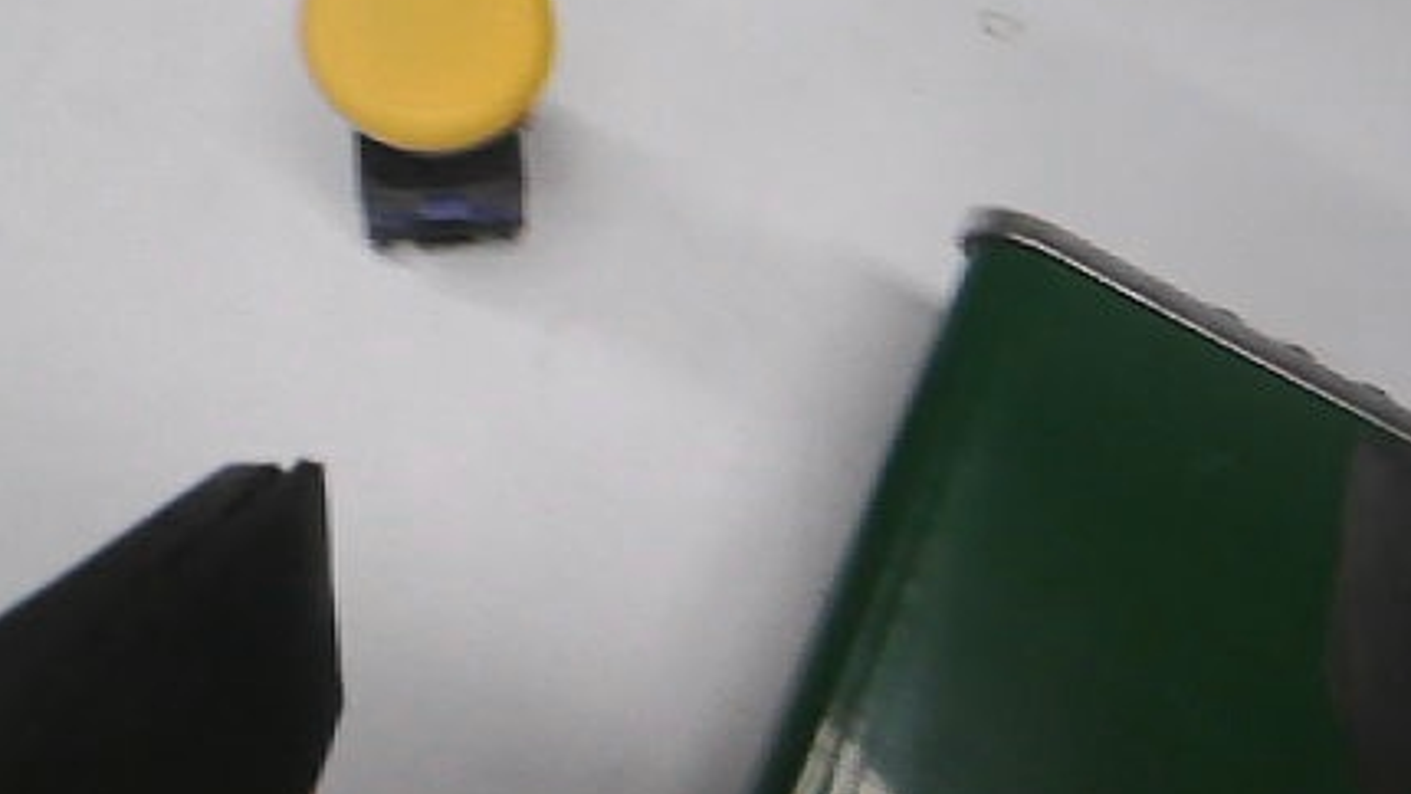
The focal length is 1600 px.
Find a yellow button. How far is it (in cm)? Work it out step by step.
Location: (428, 24)
Opposite edges: (303, 32), (552, 32)
Span in the image = 552 - 303 = 249 px
Real span: about 3.7 cm
Distance from the camera = focal length * real span / span in the image = 1600 * 3.7 / 249 = 23.8 cm
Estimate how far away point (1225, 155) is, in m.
0.350
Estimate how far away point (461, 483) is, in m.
0.298
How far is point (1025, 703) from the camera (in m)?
0.240
